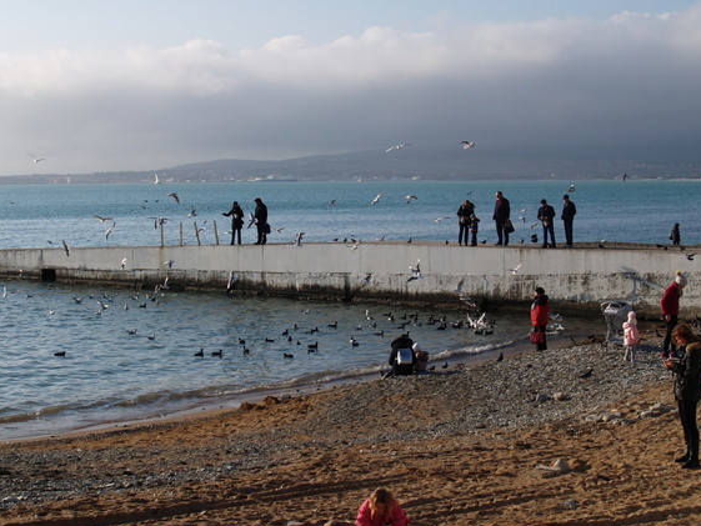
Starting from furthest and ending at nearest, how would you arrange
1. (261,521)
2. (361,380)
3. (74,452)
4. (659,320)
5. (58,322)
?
(58,322), (659,320), (361,380), (74,452), (261,521)

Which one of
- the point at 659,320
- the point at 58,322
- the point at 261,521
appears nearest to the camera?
the point at 261,521

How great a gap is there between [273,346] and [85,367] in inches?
183

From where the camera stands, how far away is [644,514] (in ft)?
25.7

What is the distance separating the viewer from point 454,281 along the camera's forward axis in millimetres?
28582

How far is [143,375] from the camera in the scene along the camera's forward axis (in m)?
20.8

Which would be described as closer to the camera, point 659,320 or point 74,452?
point 74,452

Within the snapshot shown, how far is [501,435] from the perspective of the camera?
38.7ft

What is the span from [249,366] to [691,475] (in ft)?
44.6

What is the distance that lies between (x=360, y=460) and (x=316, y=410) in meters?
4.84

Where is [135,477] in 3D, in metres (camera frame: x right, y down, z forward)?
(-2.26, 2.26, 9.85)

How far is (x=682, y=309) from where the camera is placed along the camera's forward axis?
78.9 feet

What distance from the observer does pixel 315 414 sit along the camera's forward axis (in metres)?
15.0

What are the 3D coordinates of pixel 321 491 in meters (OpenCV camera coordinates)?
(-0.28, 2.20, 9.05)

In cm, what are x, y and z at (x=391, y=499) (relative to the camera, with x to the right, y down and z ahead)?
(31, 177, 707)

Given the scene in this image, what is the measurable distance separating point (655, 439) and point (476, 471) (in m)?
2.31

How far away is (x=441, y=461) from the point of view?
33.4 feet

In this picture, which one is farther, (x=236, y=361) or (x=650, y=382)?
(x=236, y=361)

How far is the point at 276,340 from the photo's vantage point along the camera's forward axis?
24723 millimetres

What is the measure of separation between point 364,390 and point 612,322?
823cm

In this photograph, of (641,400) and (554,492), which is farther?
(641,400)

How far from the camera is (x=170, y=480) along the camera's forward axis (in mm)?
9549

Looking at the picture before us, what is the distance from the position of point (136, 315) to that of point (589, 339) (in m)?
15.5
